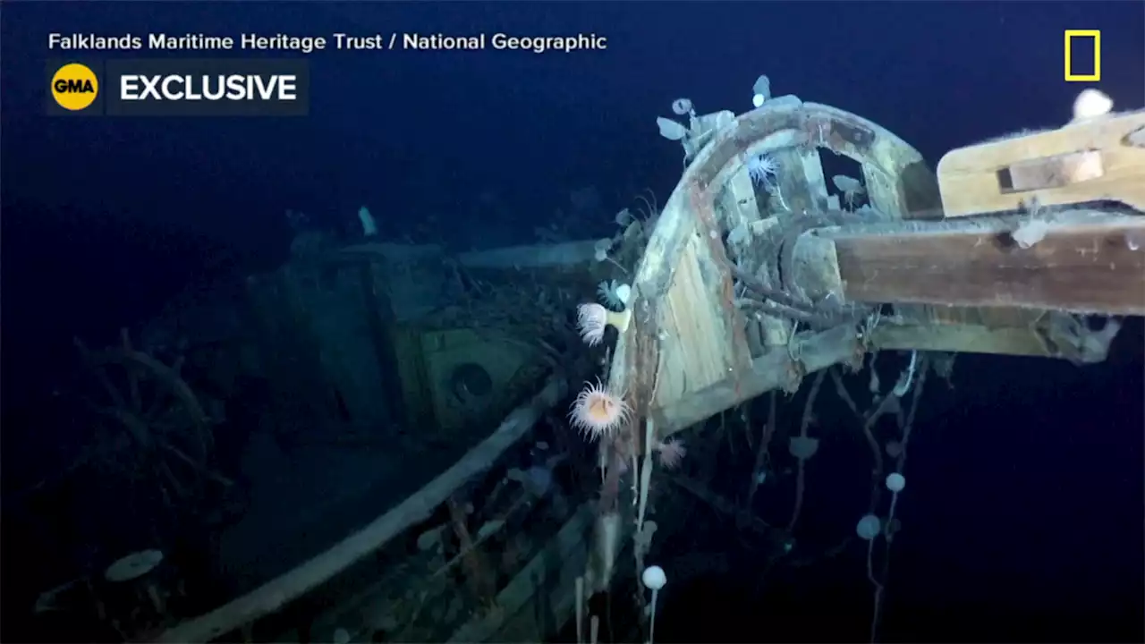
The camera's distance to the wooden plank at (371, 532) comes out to 4.8 meters.
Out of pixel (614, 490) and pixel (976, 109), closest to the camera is pixel (614, 490).
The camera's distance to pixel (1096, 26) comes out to 5.1 meters.
